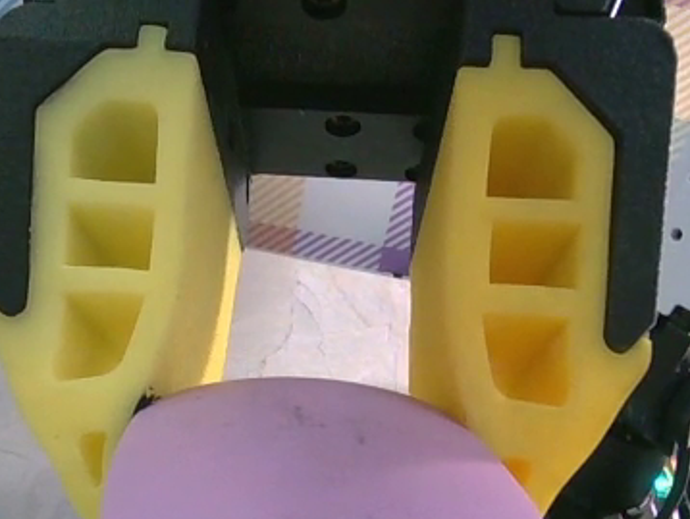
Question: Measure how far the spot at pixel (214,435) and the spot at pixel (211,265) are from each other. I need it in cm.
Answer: 4 centimeters

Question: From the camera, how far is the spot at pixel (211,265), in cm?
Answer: 11 centimeters

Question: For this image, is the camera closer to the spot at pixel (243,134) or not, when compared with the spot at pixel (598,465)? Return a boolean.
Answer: true

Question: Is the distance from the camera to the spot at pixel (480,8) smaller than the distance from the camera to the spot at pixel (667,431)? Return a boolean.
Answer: true

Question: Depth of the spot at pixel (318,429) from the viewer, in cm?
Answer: 8 centimeters

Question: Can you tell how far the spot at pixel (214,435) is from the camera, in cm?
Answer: 8 centimeters

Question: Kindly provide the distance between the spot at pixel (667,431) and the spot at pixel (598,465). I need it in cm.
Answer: 5 centimeters

